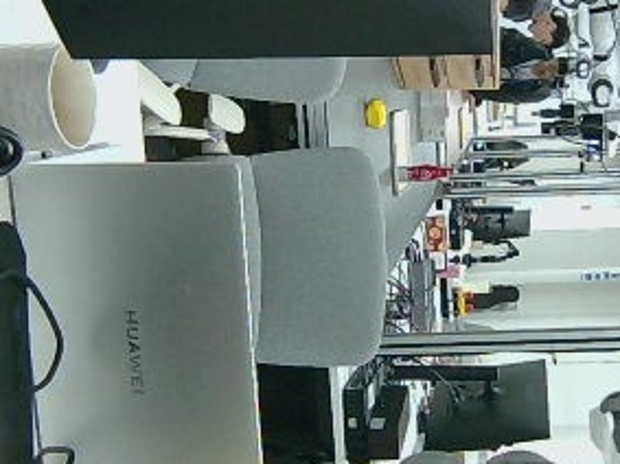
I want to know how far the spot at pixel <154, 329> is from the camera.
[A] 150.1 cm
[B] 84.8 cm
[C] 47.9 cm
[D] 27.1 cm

B

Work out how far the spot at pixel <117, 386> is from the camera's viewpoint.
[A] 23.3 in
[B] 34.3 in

B

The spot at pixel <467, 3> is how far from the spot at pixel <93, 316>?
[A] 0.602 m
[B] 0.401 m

B

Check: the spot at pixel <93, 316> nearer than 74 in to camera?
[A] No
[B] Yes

B

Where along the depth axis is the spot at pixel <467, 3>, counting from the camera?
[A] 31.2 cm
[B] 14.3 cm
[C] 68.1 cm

C

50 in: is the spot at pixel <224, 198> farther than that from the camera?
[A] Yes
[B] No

B

